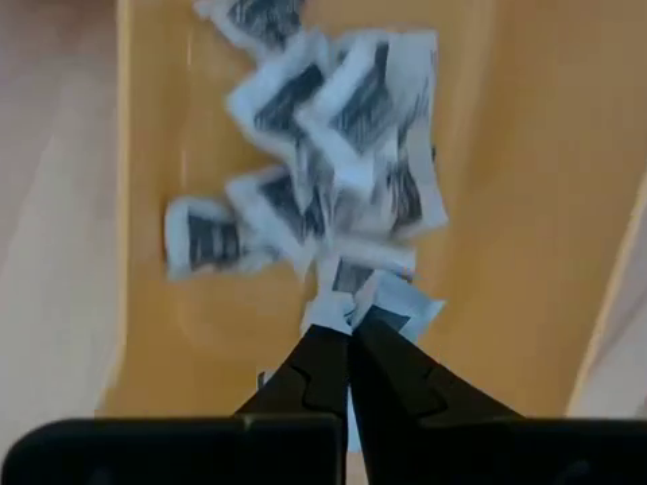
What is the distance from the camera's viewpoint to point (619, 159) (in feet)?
0.400

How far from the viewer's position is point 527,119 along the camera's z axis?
155mm

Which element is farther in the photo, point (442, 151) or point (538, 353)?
point (442, 151)

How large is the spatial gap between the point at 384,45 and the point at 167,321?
5.07 inches

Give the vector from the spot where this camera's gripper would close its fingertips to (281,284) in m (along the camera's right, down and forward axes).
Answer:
(-0.023, -0.002, 0.073)

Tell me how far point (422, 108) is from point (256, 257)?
0.083m

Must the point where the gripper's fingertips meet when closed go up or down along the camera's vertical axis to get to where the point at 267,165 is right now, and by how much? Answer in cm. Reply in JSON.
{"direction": "up", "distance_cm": 4.9}

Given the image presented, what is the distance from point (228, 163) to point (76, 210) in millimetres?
60

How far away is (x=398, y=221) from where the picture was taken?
0.173m

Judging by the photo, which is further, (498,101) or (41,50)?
(498,101)

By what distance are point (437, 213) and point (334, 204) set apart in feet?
0.141

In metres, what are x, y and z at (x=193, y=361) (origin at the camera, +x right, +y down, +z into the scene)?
(-0.053, 0.049, 0.175)

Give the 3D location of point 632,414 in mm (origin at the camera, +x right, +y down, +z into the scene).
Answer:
(174, 97, 252)

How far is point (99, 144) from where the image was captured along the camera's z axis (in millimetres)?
153

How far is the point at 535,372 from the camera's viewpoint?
14.6cm

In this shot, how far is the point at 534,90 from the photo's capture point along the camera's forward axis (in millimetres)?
152

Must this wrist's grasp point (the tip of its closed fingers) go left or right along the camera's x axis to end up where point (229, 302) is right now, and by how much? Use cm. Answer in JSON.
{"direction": "left", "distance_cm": 4.4}

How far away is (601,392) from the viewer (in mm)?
241

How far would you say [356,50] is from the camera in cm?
14.4

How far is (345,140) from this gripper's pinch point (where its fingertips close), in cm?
6.8

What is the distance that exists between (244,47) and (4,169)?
0.096 m

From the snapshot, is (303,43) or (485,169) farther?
(485,169)

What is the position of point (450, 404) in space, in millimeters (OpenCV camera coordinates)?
(18, 23, 61)

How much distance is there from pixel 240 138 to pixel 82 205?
6.4cm

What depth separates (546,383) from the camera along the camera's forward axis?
142 mm
